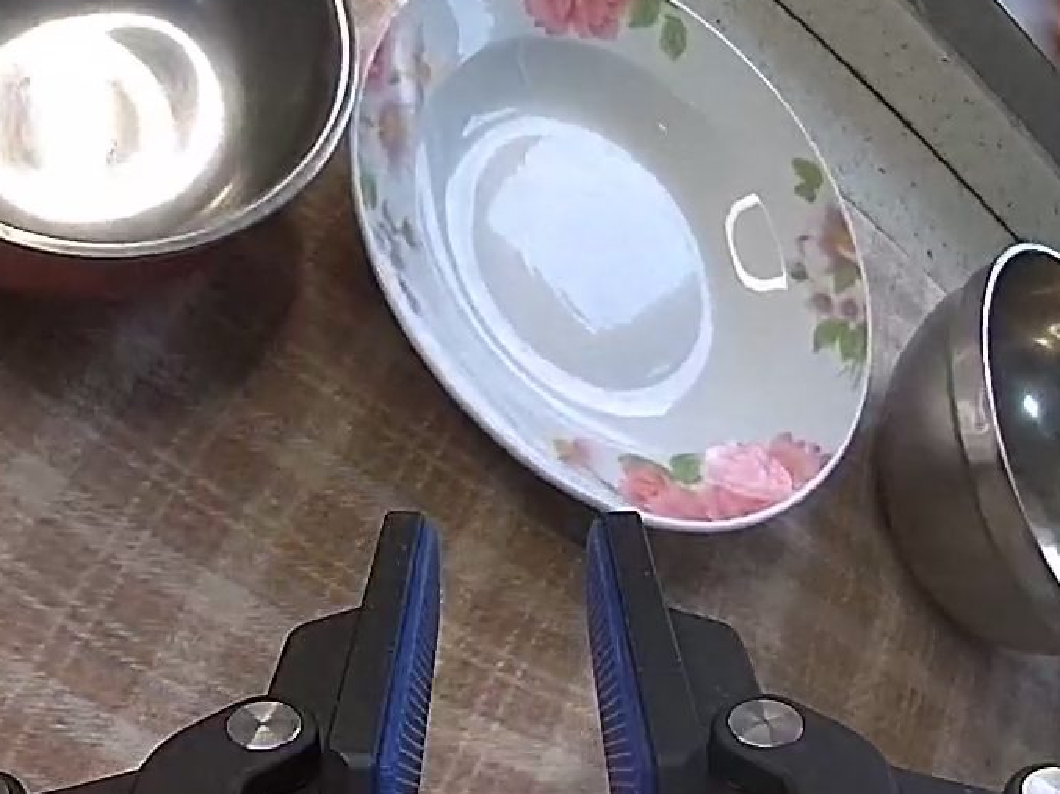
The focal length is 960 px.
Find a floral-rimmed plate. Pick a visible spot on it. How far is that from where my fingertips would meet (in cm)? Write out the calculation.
Where the fingertips would meet: at (511, 541), depth: about 13.1 cm
Floral-rimmed plate: at (612, 243), depth: about 29.6 cm
Ahead = object depth - fingertip depth = 29.6 - 13.1 = 16.5 cm
Right of the fingertips: about 3.1 cm
Down from the fingertips: about -4.9 cm
Distance = sqrt(ahead^2 + right^2 + down^2) = sqrt(16.5^2 + 3.1^2 + (-4.9)^2) = 17.5 cm
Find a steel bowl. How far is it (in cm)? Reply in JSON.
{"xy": [1021, 370], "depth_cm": 32.8}
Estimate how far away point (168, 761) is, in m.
0.07
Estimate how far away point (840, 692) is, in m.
0.28
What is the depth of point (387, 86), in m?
0.24
